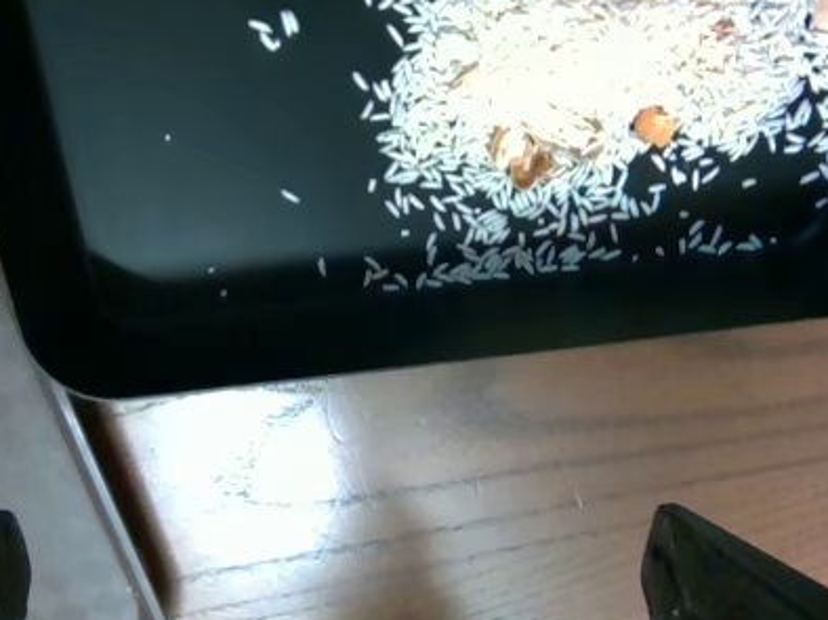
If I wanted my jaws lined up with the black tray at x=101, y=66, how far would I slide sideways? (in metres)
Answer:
0.068m to the left
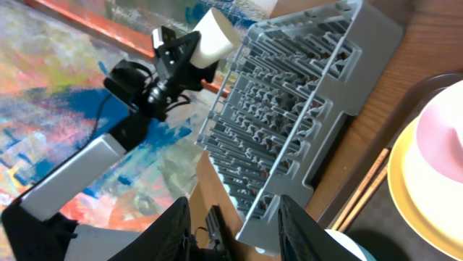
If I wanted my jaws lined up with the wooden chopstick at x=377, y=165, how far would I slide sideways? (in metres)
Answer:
0.215m to the right
